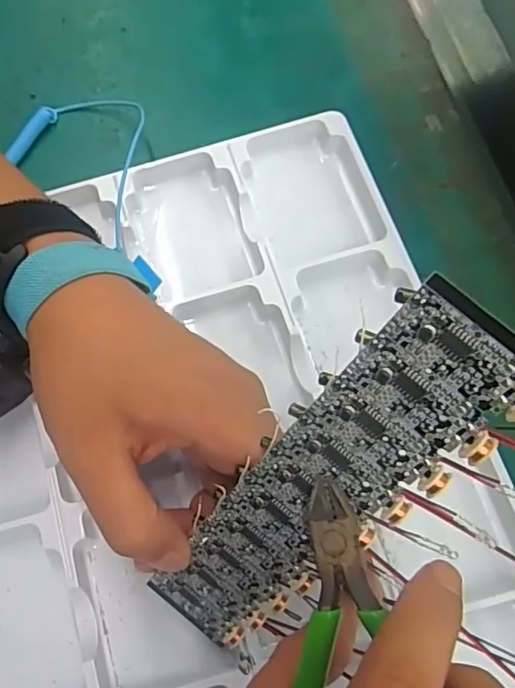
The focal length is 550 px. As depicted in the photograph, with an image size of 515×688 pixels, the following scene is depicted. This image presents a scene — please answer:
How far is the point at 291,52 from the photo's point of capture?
38.5cm

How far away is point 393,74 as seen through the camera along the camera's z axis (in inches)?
14.94

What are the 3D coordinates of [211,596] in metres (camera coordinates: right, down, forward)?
(-0.018, 0.102, 0.210)

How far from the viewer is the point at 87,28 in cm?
38.8

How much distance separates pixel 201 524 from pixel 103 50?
32.3cm

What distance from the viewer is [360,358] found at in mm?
161

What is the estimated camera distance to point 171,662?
23.1 centimetres

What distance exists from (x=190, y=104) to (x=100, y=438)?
0.831 feet

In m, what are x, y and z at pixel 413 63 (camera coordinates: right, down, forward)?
(0.094, -0.171, 0.388)

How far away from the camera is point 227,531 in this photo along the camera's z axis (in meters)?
0.197

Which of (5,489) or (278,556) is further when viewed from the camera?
(5,489)

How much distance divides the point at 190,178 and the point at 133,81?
0.290 feet

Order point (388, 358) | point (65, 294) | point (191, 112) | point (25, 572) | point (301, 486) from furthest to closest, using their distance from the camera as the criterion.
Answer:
point (191, 112) > point (25, 572) > point (65, 294) > point (301, 486) > point (388, 358)

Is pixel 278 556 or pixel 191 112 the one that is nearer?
pixel 278 556

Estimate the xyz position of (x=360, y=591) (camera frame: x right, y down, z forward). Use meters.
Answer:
(0.031, 0.075, 0.162)

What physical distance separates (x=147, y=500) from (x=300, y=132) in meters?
0.245

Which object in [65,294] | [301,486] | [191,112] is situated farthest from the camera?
[191,112]

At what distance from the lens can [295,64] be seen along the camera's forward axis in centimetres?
37.9

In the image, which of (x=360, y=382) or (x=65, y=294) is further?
(x=65, y=294)

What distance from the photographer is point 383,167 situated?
0.344 meters

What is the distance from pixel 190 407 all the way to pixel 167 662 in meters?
0.129

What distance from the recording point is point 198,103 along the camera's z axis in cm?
36.8

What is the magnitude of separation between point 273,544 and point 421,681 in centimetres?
6.9
